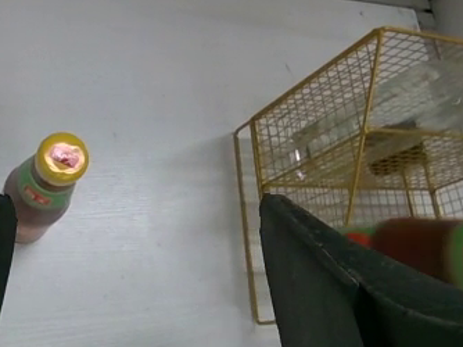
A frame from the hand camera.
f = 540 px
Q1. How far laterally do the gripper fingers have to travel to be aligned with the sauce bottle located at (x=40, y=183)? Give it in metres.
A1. left by 0.071 m

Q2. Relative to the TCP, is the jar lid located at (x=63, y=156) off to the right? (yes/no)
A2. no

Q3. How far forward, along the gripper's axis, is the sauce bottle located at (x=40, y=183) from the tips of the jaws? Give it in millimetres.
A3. 126 mm

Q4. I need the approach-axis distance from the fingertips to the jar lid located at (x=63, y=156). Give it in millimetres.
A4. 129 mm

